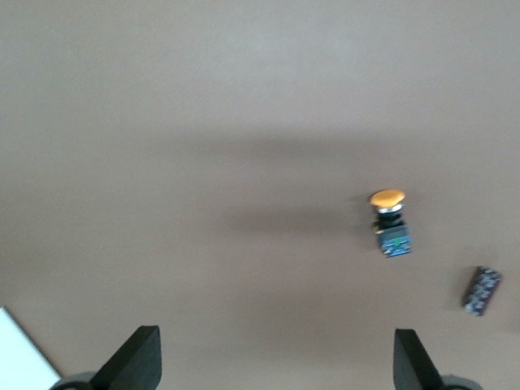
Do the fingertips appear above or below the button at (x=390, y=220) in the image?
below

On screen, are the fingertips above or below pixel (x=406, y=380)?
above

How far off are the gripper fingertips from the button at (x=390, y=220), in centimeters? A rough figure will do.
35 cm

